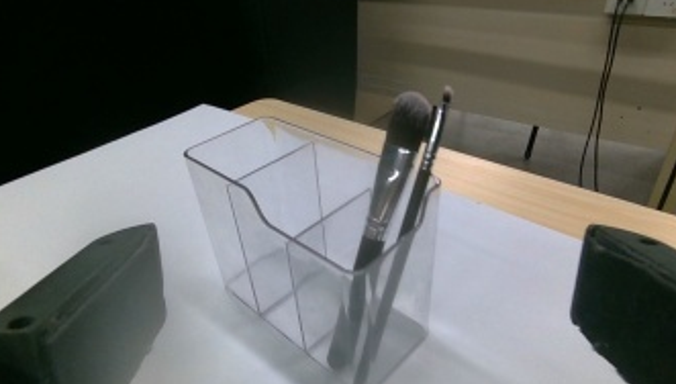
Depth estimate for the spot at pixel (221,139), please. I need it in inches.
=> 9.8 in
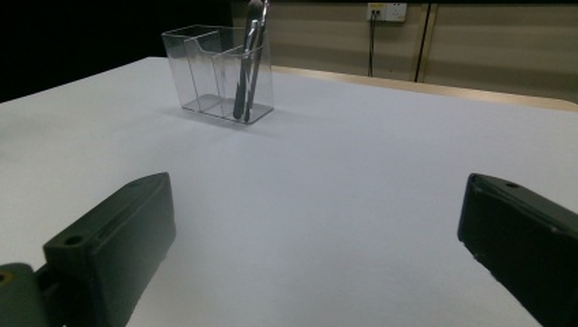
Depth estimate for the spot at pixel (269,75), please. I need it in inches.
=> 14.5 in
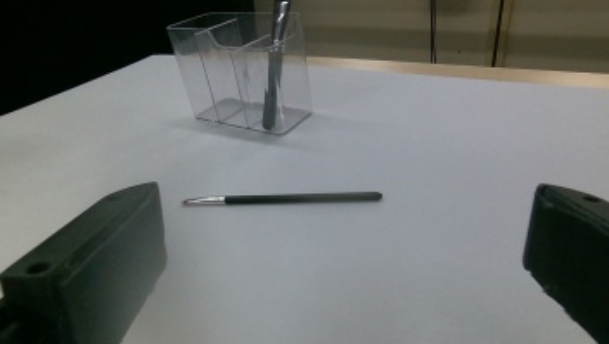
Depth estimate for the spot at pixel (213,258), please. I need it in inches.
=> 9.4 in
